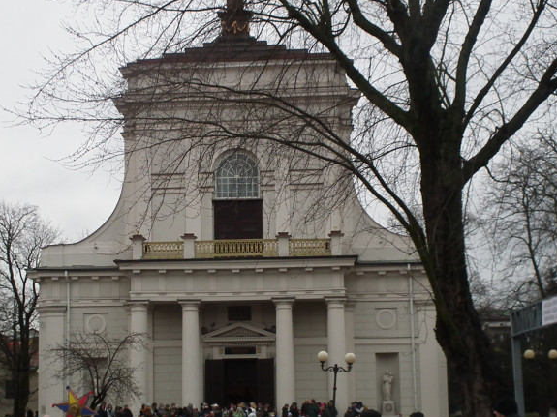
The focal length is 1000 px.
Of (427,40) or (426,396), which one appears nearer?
(427,40)

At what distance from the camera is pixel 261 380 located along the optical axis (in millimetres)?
42031

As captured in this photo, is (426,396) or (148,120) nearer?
(148,120)

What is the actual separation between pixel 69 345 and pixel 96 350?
3.75 ft

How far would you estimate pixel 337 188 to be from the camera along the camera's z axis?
17080mm

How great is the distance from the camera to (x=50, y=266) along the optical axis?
43.1m

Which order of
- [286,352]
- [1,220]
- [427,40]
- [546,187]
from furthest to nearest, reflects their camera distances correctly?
[1,220] → [286,352] → [546,187] → [427,40]

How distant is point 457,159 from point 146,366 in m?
28.2

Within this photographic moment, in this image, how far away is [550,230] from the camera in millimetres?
41955

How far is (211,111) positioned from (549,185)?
1471 centimetres

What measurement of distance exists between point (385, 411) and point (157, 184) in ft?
88.7

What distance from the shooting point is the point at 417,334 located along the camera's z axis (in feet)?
140

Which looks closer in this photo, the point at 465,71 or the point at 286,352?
the point at 465,71

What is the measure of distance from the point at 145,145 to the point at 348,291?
27.2 metres

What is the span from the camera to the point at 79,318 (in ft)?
140

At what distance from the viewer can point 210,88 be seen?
15.8m

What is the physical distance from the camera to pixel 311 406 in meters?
33.7

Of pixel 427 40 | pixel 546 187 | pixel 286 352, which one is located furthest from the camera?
pixel 286 352

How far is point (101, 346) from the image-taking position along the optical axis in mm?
41205

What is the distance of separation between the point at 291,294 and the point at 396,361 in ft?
18.6

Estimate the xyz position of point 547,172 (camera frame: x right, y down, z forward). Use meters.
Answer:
(7.51, -0.99, 28.91)

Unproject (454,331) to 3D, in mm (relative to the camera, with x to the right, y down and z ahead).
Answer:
(2551, 1790, 14792)

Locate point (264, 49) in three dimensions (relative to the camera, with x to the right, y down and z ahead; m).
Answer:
(-0.22, -2.53, 16.13)
